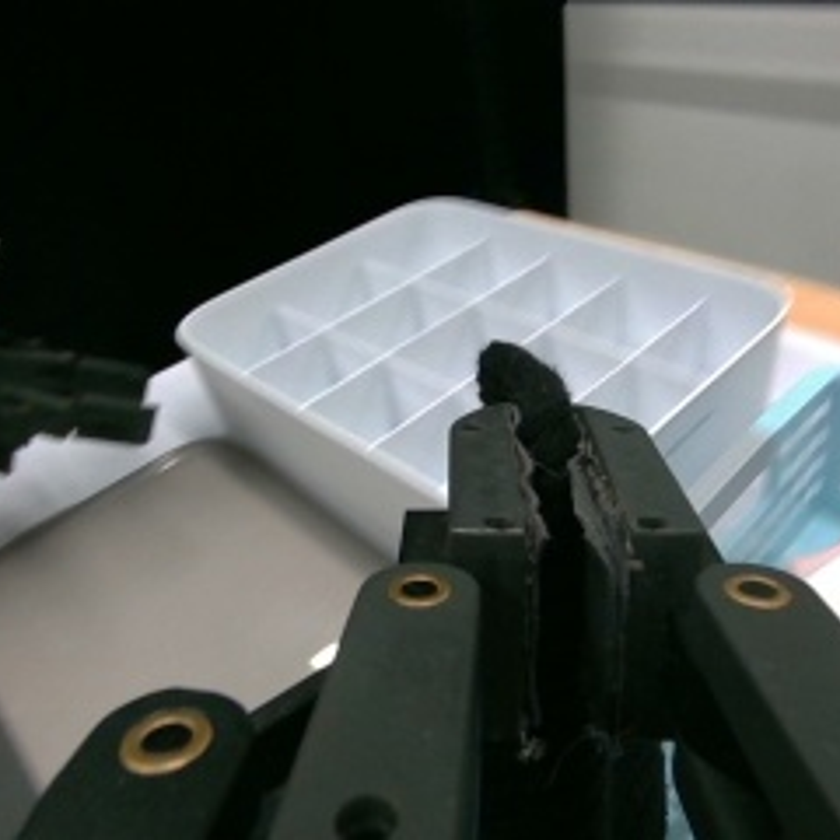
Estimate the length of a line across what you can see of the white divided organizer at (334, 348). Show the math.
Physical size ≈ 33.3 cm
Edges: (229, 423), (783, 286)
Apparent size = √((783 - 229)² + (423 - 286)²) = 571 px
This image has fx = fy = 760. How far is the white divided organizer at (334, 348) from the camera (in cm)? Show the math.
Distance = focal length · physical size / apparent size = 760 · 33.3 / 571 = 44.3 cm
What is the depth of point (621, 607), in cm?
7.8
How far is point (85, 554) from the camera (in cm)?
43.2
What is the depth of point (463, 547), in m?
0.078
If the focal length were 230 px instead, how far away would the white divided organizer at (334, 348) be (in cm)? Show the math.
Distance = focal length · physical size / apparent size = 230 · 33.3 / 571 = 13.4 cm
